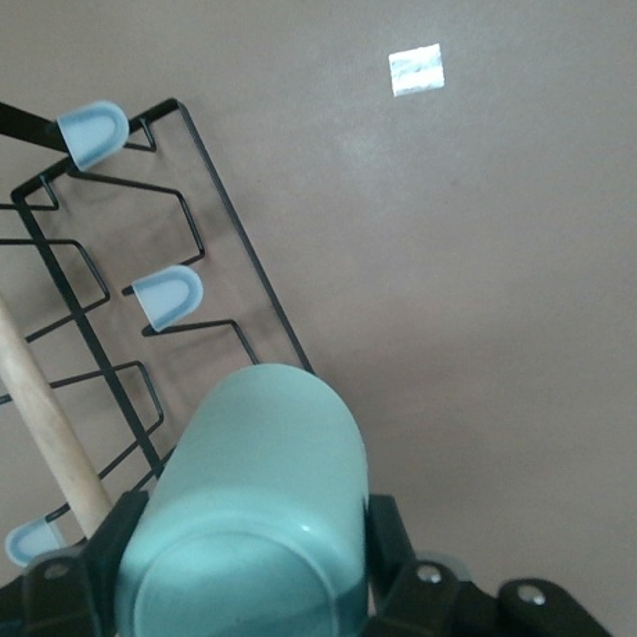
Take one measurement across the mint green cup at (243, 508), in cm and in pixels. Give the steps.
Actual size ≈ 5.5 cm
Endpoints: (146, 508), (363, 508)
Apparent size = 363 − 146 = 217 px
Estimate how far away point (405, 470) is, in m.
0.363
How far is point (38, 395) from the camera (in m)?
0.192
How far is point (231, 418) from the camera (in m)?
0.162
